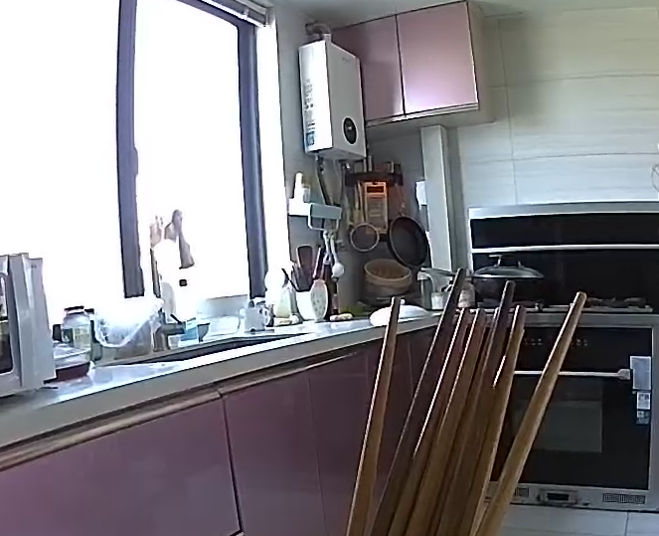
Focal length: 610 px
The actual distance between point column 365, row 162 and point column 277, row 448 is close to 6.4 ft.
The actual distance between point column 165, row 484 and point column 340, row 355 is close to 2.5 ft.
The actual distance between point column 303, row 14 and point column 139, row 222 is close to 4.6 ft.
